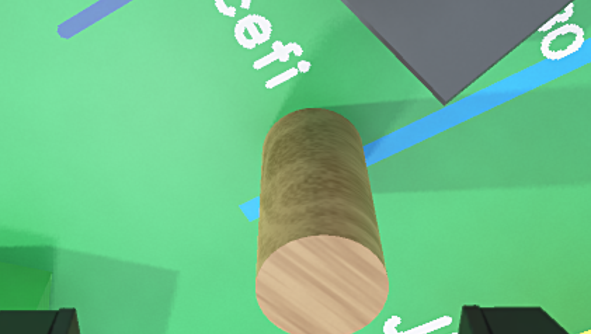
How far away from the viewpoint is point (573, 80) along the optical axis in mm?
199

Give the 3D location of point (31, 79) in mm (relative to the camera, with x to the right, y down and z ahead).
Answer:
(-69, -23, 196)

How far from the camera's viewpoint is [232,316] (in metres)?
0.236

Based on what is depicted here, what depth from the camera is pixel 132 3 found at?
0.611 feet

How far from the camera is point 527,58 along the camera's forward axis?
0.641 ft

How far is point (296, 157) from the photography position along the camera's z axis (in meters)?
0.179

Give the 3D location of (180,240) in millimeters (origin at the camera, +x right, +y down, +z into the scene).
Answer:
(-34, 22, 222)

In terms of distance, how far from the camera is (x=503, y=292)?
0.233 m

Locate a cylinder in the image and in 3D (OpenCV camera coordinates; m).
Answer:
(317,229), at (0.004, 0.013, 0.152)

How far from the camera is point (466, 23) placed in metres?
0.156

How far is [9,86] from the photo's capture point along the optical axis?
0.645ft
